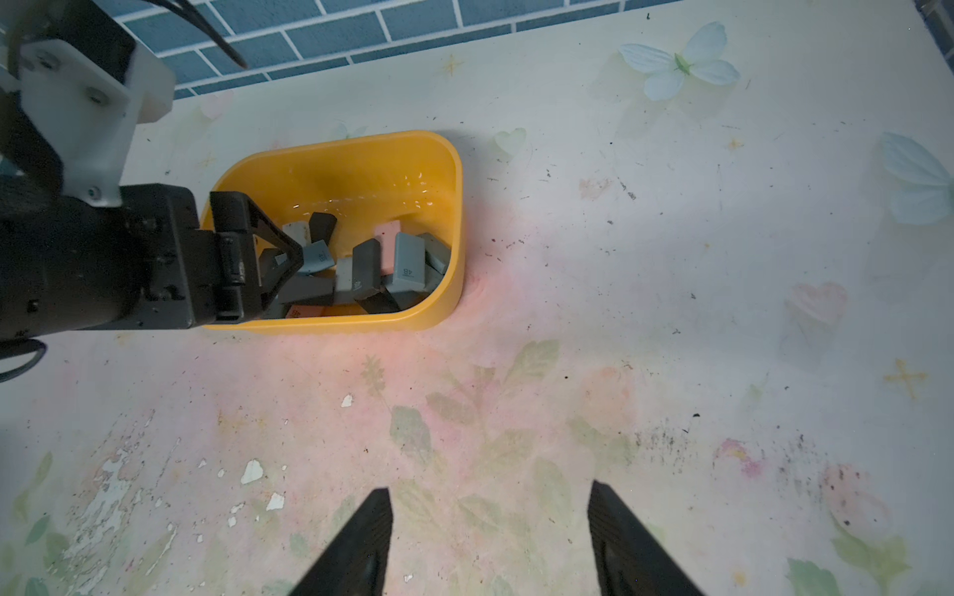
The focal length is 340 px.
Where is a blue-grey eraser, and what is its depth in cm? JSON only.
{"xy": [409, 245], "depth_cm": 28.7}
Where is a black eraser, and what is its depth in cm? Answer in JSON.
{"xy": [365, 255], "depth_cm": 28.4}
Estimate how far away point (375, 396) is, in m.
0.30
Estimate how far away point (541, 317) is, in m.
0.29
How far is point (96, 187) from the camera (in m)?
0.12
